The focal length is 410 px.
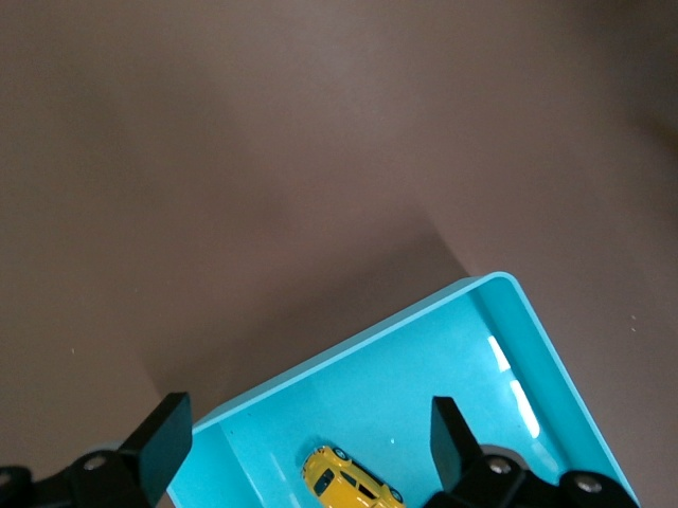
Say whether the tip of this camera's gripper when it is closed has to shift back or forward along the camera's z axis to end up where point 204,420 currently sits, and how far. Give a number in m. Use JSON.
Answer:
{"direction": "forward", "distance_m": 0.166}

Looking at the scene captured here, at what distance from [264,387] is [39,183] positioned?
0.329 meters

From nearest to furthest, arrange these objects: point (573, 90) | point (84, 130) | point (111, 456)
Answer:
point (111, 456)
point (573, 90)
point (84, 130)

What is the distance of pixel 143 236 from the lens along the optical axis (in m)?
0.430

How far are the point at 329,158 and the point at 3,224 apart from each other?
1.188 ft

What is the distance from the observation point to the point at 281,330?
421 mm

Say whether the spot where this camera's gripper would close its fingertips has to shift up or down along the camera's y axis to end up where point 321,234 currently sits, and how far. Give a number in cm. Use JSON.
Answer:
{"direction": "up", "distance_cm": 8.1}

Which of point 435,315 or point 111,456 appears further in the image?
point 435,315

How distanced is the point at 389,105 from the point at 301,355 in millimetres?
268

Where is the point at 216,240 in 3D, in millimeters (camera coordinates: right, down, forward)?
(-129, -15, 424)

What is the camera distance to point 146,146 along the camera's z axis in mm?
428

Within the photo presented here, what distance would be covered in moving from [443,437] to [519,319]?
0.772 ft

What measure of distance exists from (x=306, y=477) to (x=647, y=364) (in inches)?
13.85

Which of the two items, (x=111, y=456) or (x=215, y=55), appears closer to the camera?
(x=111, y=456)

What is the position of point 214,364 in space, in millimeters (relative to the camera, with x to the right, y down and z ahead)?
(-133, 114, 427)

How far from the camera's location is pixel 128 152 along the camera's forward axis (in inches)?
16.92

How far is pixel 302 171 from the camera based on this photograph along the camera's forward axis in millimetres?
417

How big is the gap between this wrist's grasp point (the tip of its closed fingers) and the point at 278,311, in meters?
0.263

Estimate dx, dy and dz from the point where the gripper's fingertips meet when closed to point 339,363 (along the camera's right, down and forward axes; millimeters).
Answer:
(9, 50, 253)

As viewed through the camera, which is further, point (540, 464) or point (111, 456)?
point (540, 464)

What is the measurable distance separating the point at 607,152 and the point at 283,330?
1.201 feet

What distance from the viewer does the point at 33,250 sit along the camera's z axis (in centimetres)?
43.9

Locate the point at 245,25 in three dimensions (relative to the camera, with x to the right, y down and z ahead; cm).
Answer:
(-9.9, -23.7, 41.9)

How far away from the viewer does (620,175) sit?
396mm

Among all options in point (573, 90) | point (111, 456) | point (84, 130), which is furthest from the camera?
point (84, 130)

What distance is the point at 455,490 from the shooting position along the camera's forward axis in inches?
3.70

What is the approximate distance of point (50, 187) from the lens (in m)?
0.437
